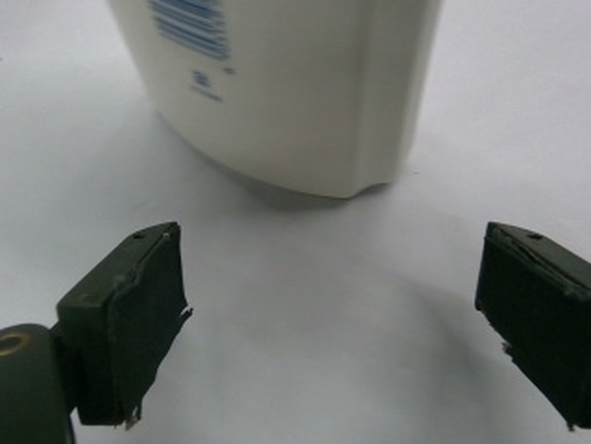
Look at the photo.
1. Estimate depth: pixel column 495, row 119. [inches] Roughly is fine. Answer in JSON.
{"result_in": 6}
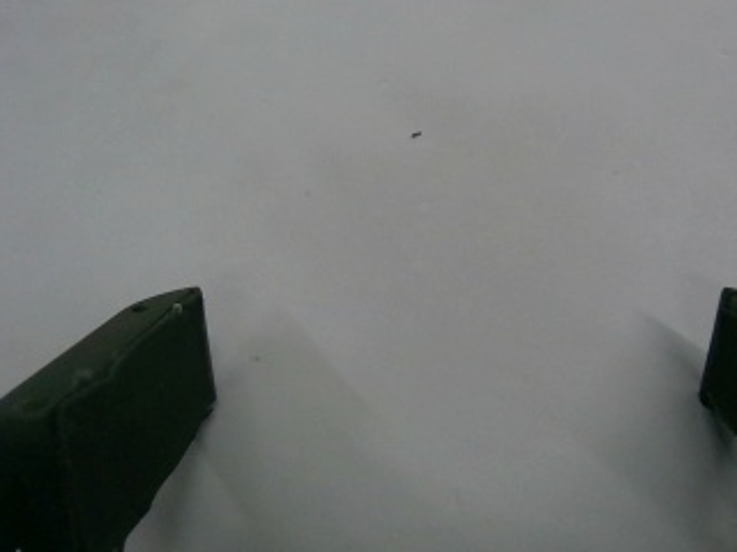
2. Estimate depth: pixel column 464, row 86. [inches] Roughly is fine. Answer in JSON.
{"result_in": 5}
